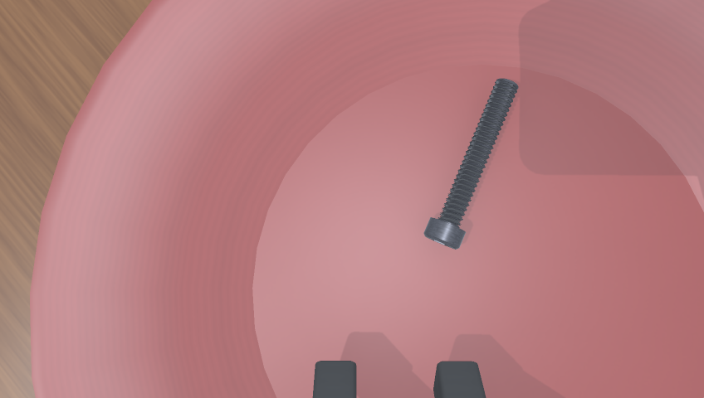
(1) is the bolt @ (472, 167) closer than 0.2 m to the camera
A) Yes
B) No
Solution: A
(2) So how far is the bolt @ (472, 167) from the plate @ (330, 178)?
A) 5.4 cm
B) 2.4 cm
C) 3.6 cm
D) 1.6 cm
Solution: C
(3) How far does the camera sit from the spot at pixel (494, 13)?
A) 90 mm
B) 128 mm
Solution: B
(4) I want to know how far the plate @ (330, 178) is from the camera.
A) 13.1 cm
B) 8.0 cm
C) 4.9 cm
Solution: A
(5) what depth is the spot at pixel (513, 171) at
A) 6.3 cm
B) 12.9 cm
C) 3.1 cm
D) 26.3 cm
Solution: B
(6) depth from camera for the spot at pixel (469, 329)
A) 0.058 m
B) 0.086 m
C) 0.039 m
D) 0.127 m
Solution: D
